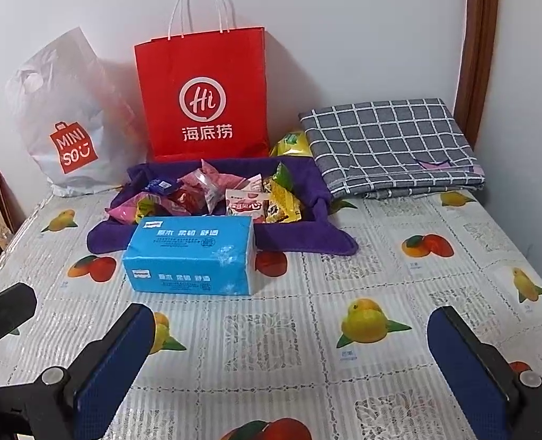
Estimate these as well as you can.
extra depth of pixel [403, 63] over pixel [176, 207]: 129mm
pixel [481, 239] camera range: 434mm
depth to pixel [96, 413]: 66mm
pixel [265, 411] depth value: 266mm
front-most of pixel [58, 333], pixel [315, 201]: Pixel [58, 333]
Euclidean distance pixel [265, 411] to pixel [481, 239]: 403mm
